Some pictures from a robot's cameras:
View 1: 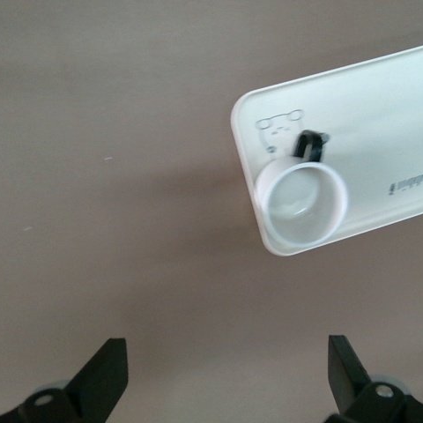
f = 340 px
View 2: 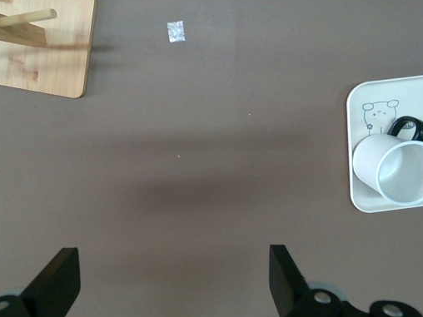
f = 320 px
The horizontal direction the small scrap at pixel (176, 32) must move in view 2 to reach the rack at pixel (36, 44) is left.
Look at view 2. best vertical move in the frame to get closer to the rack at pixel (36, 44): up
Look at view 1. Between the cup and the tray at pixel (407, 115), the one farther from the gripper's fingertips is the tray.
